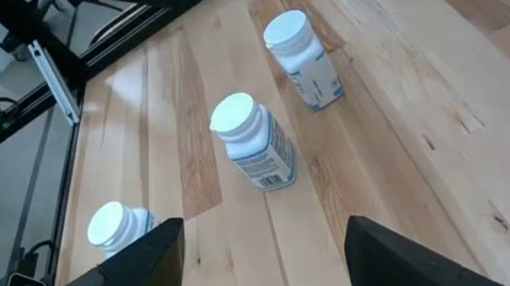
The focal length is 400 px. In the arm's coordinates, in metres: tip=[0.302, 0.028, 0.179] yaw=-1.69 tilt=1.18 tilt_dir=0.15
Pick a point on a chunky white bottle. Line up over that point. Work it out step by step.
Chunky white bottle: at (258, 146)
Going straight down, the gripper lands: below the image
Offset right in the image ≈ -0.059 m
Offset up in the image ≈ 0.167 m
Image right, in the arm's axes = (cos(yaw), sin(yaw)) = (cos(-1.69), sin(-1.69)) = (-0.119, -0.993)
Image up, in the arm's axes = (-sin(yaw), cos(yaw)) = (0.993, -0.119)
Move = offset right × image right + offset up × image up = -0.059 × (-0.119, -0.993) + 0.167 × (0.993, -0.119) = (0.173, 0.039) m
Goal = tip + move = (0.302, 0.028) + (0.173, 0.039) = (0.475, 0.067) m
Length of the move = √(0.173² + 0.039²) = 0.177 m
Lined up before moving (within 0.02 m)? 0.177 ≥ 0.02, so no
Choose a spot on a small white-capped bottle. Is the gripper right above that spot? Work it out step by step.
Small white-capped bottle: at (122, 224)
Going straight down, the gripper lands: below the image
Offset right in the image ≈ -0.177 m
Offset up in the image ≈ 0.126 m
Image right, in the arm's axes = (cos(yaw), sin(yaw)) = (cos(-1.69), sin(-1.69)) = (-0.119, -0.993)
Image up, in the arm's axes = (-sin(yaw), cos(yaw)) = (0.993, -0.119)
Move = offset right × image right + offset up × image up = -0.177 × (-0.119, -0.993) + 0.126 × (0.993, -0.119) = (0.146, 0.161) m
Goal = tip + move = (0.302, 0.028) + (0.146, 0.161) = (0.448, 0.189) m
Length of the move = √(0.146² + 0.161²) = 0.217 m
Lined up (within 0.02 m)? 0.217 ≥ 0.02, so no
